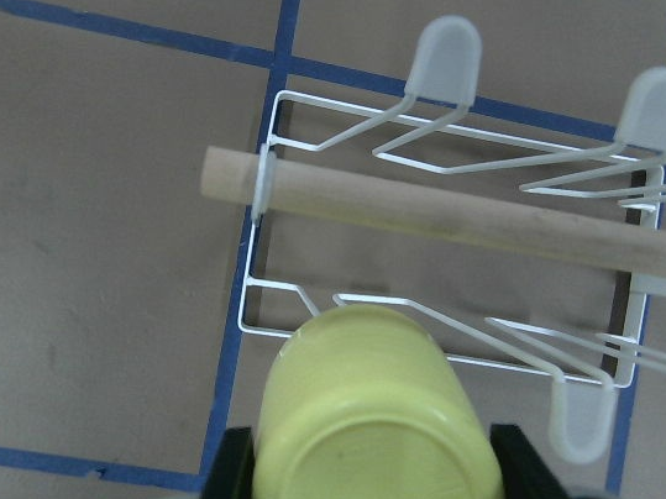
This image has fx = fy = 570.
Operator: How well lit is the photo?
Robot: The photo is rather dim, with muted colours.
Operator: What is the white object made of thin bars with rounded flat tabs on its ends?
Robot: A wire rack
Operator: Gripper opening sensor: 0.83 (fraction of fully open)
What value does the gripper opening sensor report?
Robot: The gripper opening sensor reports 0.83 of fully open.
Operator: Check the photo: how much farther is the surface at (473,284) than the spot @ (375,446)? Tell me briefly.
Robot: Close to 19.8 centimetres.
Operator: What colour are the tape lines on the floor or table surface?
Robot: Dark blue
Operator: Find the depth of the surface at (223,259). Tell me briefly.
Robot: It's roughly 31.7 centimetres from the lens.
Operator: Distance, the spot @ (375,446) to the surface at (223,259)? Tell me briefly.
Robot: Roughly 19.9 centimetres in a straight line.
Operator: 66 centimetres — is the surface at (94,483) closer than that to the camera?
Robot: yes
